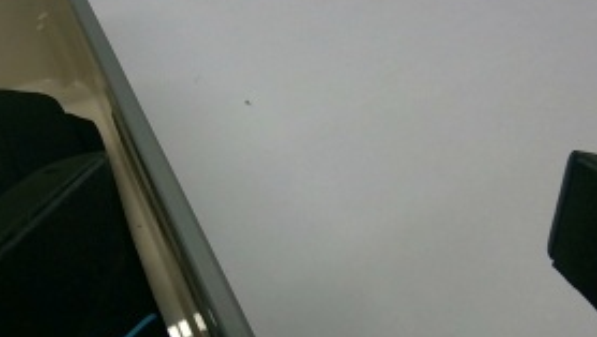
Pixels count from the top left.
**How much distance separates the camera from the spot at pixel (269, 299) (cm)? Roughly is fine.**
About 17cm from the camera.

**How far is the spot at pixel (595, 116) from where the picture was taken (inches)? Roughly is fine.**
Roughly 9in from the viewpoint.

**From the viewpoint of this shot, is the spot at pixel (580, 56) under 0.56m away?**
Yes.

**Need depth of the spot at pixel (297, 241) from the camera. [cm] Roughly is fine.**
It's 19cm away.

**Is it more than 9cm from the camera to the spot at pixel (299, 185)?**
Yes.

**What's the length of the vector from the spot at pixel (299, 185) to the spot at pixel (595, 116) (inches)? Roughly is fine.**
It's about 6in.

